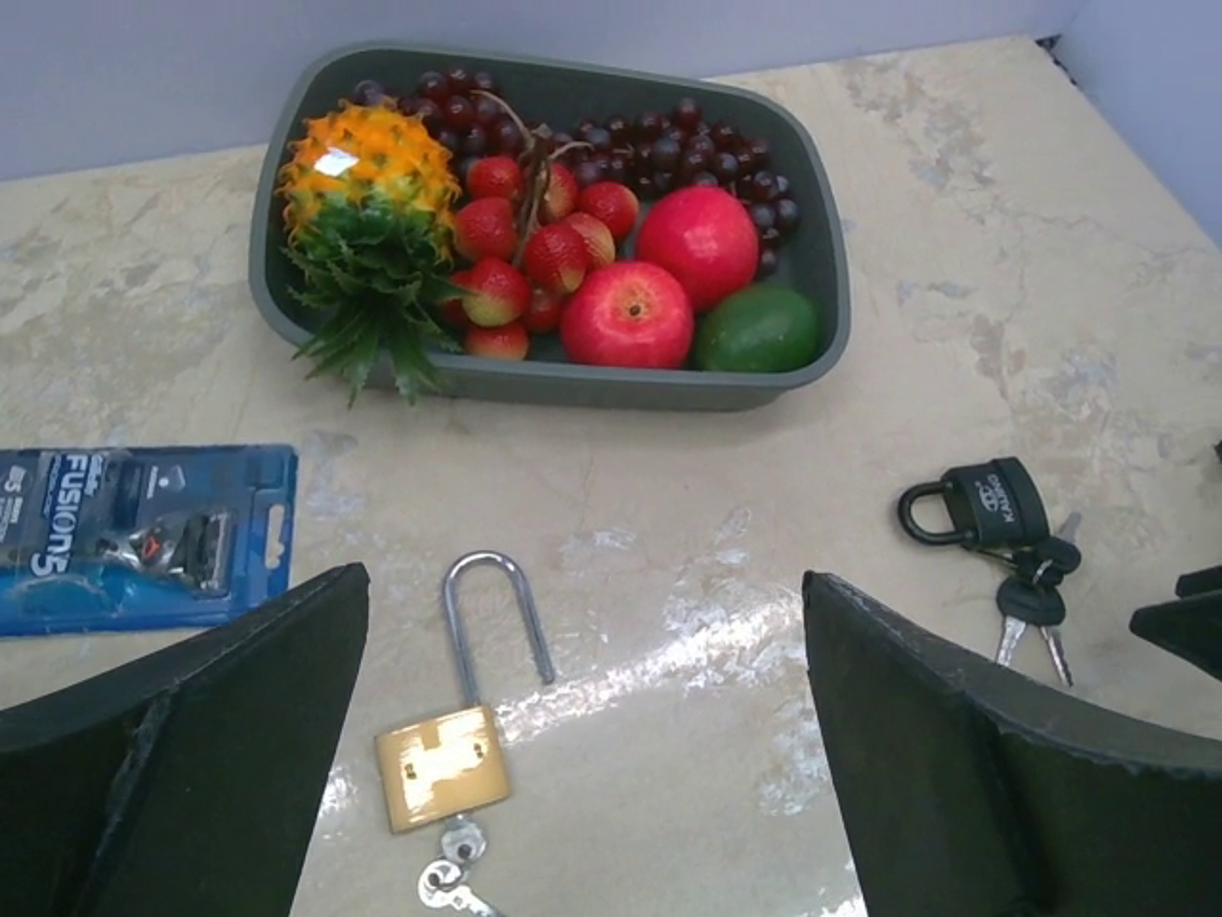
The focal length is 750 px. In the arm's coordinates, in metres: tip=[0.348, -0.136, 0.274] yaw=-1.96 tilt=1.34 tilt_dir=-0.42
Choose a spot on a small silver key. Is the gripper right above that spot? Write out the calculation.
Small silver key: pixel (449, 870)
Going straight down, the gripper lands at: (533, 755)
Gap right in the picture ≈ -0.037 m
Gap up in the picture ≈ -0.052 m
Picture right, in the arm's axes = (cos(yaw), sin(yaw)) = (cos(-1.96), sin(-1.96)) = (-0.379, -0.925)
Picture up, in the arm's axes = (-sin(yaw), cos(yaw)) = (0.925, -0.379)
Move = gap right · picture right + gap up · picture up = -0.037 · (-0.379, -0.925) + (-0.052) · (0.925, -0.379) = (-0.034, 0.054) m
Goal = tip + move = (0.348, -0.136) + (-0.034, 0.054) = (0.314, -0.082) m
Length of the move = √((-0.034)² + 0.054²) = 0.064 m
Lined up (within 0.02 m)? 0.064 ≥ 0.02, so no
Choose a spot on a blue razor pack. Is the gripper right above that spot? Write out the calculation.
Blue razor pack: pixel (144, 537)
Going straight down, the gripper lands at: (533, 755)
Gap right in the picture ≈ -0.203 m
Gap up in the picture ≈ 0.098 m
Picture right, in the arm's axes = (cos(yaw), sin(yaw)) = (cos(-1.96), sin(-1.96)) = (-0.379, -0.925)
Picture up, in the arm's axes = (-sin(yaw), cos(yaw)) = (0.925, -0.379)
Move = gap right · picture right + gap up · picture up = -0.203 · (-0.379, -0.925) + 0.098 · (0.925, -0.379) = (0.168, 0.151) m
Goal = tip + move = (0.348, -0.136) + (0.168, 0.151) = (0.516, 0.015) m
Length of the move = √(0.168² + 0.151²) = 0.226 m
Lined up (within 0.02 m)? 0.226 ≥ 0.02, so no
